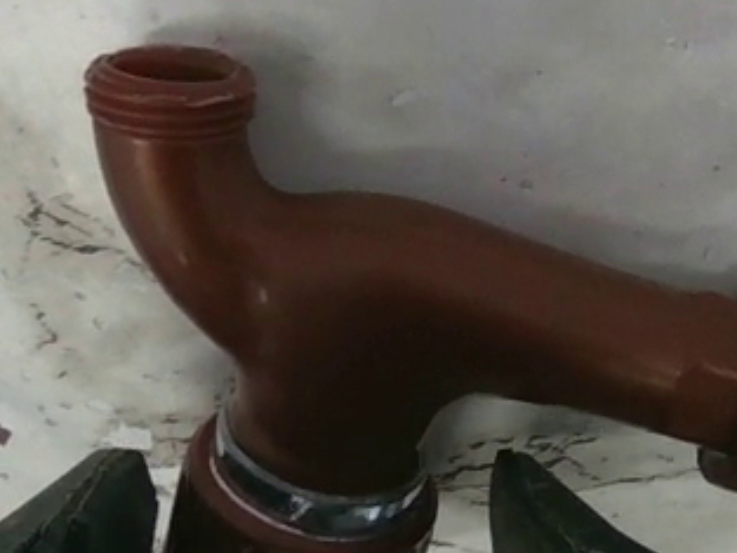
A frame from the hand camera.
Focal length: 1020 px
Prompt: The spot at (714, 182) — depth? Tell me briefly.
Response: The spot at (714, 182) sits 13.0 centimetres from the camera.

Prompt: need distance the spot at (342, 427) to the spot at (83, 544)
Tell me briefly.
Response: From the spot at (342, 427) to the spot at (83, 544) it is 3.5 centimetres.

Prompt: What is the distance between the spot at (684, 111) and the reddish-brown faucet at (408, 332), measured point to point? Tell me briefly.
Response: The 3D distance between the spot at (684, 111) and the reddish-brown faucet at (408, 332) comes to 4.3 centimetres.

Prompt: is the reddish-brown faucet at (408, 332) behind the spot at (632, 516) depth-wise
Reply YES or NO.
Response: NO.

Prompt: Any idea how far the spot at (709, 175) is from the spot at (241, 262)? Tell me briefly.
Response: The estimated distance from the spot at (241, 262) to the spot at (709, 175) is 6.0 centimetres.

Prompt: Report the depth value at the spot at (709, 175). Tell me briefly.
Response: The spot at (709, 175) has a depth from the camera of 13.0 centimetres.

